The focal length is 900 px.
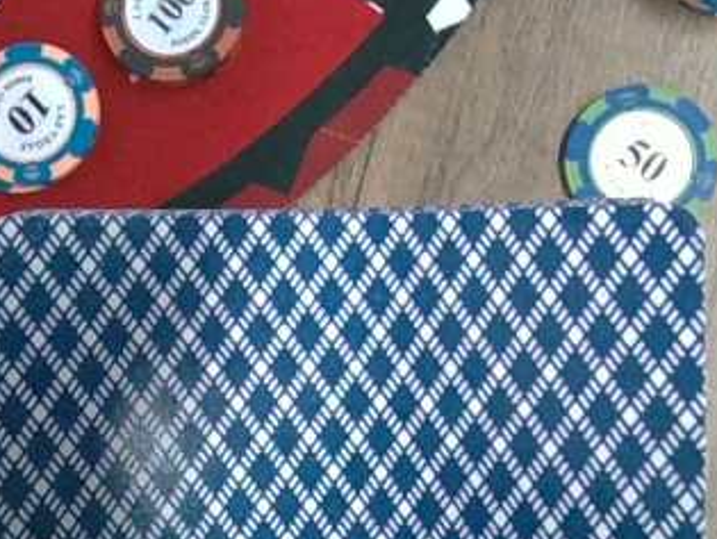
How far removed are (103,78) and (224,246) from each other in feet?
0.635

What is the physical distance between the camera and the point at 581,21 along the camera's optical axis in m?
0.242

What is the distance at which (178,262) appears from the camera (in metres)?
0.074

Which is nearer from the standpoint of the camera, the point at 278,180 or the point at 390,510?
the point at 390,510

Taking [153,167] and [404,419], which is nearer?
[404,419]

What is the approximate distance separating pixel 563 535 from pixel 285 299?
29 mm

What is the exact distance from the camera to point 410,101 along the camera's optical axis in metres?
0.245

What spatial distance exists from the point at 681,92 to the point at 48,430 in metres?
0.211

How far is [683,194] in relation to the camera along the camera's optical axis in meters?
0.236

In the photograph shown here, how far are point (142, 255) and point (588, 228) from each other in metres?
0.036

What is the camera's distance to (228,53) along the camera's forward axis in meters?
0.239

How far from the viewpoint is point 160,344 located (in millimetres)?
72

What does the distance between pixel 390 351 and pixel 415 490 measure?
1.1 cm

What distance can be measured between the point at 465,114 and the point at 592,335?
0.180 metres

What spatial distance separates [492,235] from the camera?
7.2 cm

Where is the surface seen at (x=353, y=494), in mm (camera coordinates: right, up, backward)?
(0, -18, -71)

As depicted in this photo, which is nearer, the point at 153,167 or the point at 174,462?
the point at 174,462

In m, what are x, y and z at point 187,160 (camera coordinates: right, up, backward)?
(-0.048, 0.030, -0.247)

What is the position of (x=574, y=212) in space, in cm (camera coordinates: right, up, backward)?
(1.7, 0.4, -7.1)

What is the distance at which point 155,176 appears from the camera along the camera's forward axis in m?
0.248

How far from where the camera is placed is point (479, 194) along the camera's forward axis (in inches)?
9.57
